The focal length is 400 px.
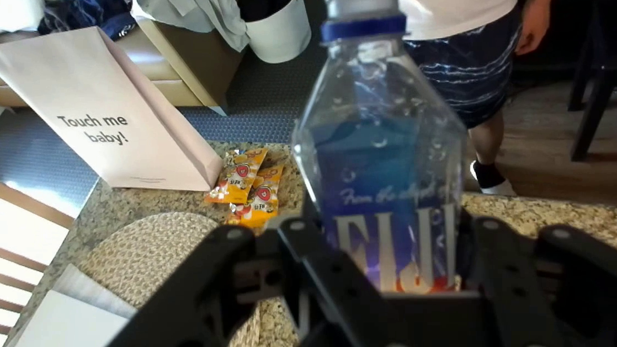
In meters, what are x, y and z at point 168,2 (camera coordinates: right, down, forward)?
(-0.609, -0.742, 1.734)

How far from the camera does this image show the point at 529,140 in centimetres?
165.9

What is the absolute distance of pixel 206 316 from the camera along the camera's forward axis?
9.0 centimetres

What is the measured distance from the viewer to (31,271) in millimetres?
796

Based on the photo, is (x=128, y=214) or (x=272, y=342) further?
(x=128, y=214)

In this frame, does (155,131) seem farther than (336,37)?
Yes

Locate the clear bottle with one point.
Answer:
(382, 172)

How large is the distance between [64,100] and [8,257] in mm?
426

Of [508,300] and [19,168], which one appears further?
[19,168]

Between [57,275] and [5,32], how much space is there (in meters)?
2.616

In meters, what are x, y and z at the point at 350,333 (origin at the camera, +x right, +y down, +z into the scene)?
(0.008, 0.029, 0.075)

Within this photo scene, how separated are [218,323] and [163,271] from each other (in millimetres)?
559

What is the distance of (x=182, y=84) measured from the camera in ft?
6.632

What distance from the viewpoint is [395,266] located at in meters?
0.134

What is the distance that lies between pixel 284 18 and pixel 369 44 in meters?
2.084

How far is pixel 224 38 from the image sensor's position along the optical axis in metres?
2.158

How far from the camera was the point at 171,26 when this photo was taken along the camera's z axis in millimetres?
1793

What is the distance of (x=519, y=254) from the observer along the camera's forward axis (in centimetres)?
10.4
